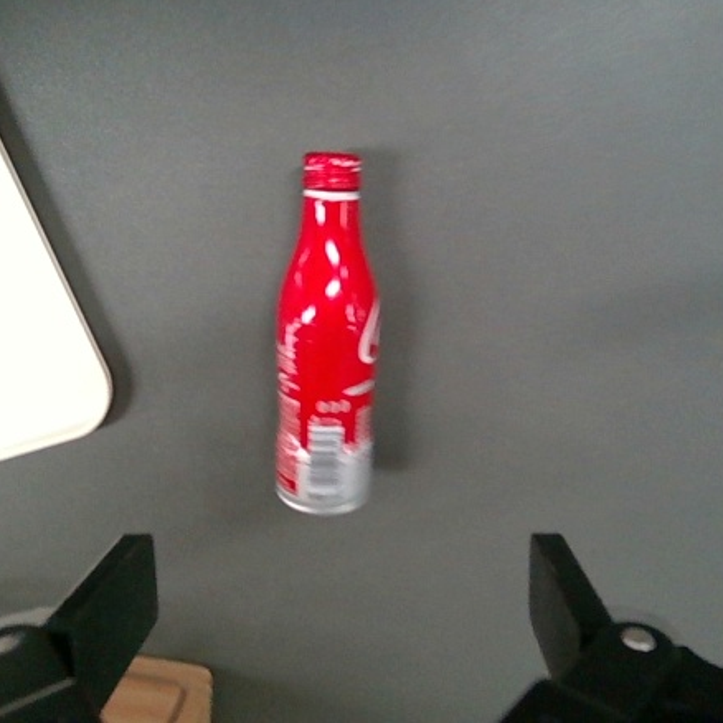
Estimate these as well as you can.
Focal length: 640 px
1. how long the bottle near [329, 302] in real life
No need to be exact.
About 18 cm.
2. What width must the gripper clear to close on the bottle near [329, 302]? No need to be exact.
About 5 cm.
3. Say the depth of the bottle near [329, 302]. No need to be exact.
About 30 cm.
